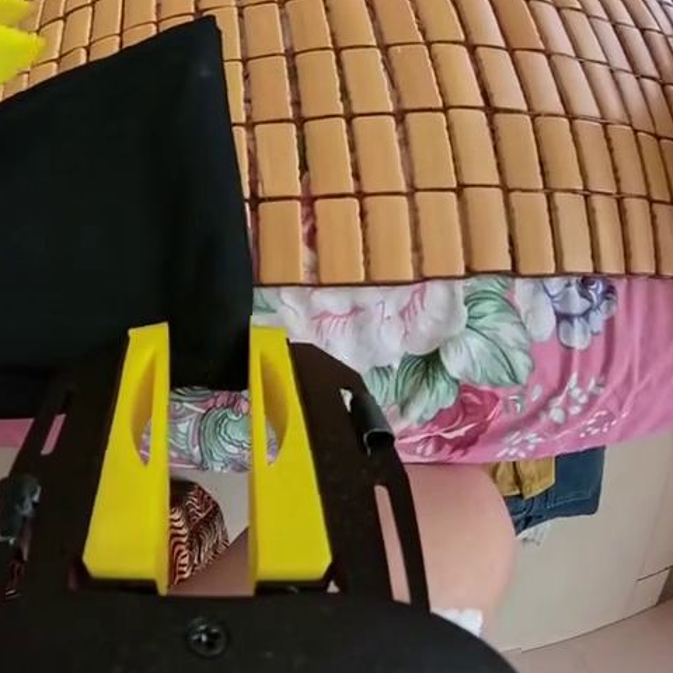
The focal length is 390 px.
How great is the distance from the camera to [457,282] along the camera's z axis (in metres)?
0.191

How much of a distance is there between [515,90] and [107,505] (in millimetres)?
248

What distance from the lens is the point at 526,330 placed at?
19.4cm

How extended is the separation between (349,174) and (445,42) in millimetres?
101

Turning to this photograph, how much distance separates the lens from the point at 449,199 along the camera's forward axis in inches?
7.32

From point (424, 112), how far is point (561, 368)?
0.145m

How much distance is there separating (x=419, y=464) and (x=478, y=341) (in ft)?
0.242

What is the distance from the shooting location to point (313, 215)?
0.185 m

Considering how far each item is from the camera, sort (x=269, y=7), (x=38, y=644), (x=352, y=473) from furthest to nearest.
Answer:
(x=269, y=7) > (x=352, y=473) > (x=38, y=644)

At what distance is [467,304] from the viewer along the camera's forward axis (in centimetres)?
19.1

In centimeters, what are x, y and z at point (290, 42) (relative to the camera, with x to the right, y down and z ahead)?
(-1.4, -16.0, 18.2)

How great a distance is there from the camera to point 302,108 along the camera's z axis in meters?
0.181

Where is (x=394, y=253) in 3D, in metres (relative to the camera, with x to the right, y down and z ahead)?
(0.028, -0.039, 0.186)

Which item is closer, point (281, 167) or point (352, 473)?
point (352, 473)

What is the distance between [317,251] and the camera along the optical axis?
0.185 metres

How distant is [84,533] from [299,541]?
0.038 m

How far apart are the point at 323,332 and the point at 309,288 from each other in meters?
0.022

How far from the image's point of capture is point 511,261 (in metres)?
0.190

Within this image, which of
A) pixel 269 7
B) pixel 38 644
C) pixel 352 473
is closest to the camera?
pixel 38 644

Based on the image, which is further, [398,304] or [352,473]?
[398,304]

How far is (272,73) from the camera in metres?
0.180

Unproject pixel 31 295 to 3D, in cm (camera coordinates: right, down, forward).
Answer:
(-15.3, -2.2, 15.8)

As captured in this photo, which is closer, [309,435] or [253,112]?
[309,435]
